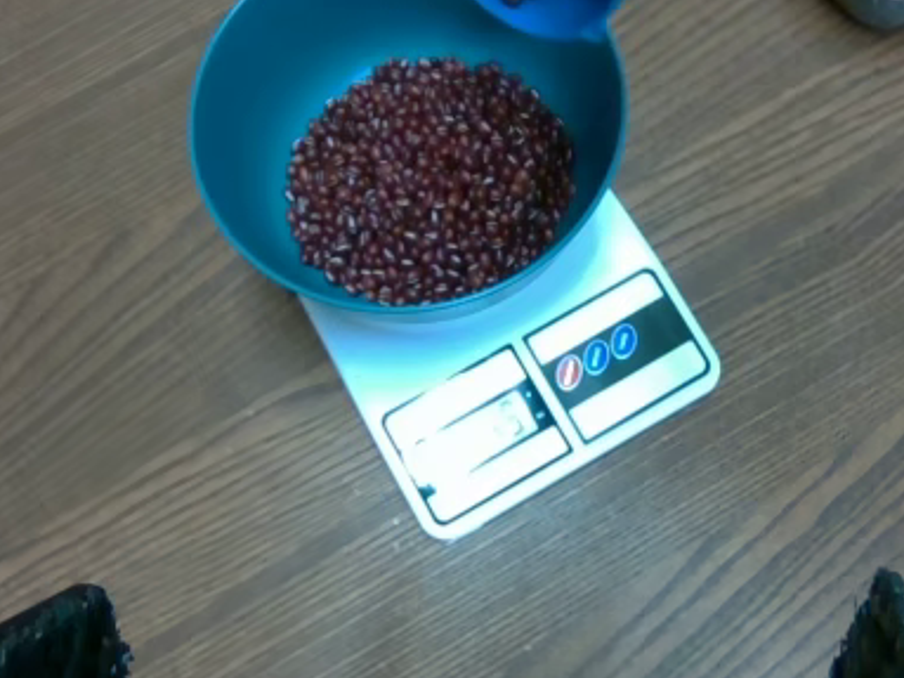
Left of the end effector or right of it, where's the bowl at (359, 3)? Reply in plain English. With the gripper as reference, the bowl at (359, 3) sits to the left.
whats the distance to the white scale at (501, 393) from the gripper fingers
No need to be exact. Reply in plain English. The white scale at (501, 393) lies roughly 25cm from the fingertips.
Operator here: in the gripper camera, should I jog up or down to aim at the bowl at (359, 3)? Reply in plain English. In the camera picture, the jaws need to travel toward the bowl at (359, 3) by going up.
How far in front of the end effector tip, along its axis, is the bowl at (359, 3)? No need to be exact. Reply in plain English. Counting only the direction the gripper points, the bowl at (359, 3) is ahead of the jaw tips by 30cm.
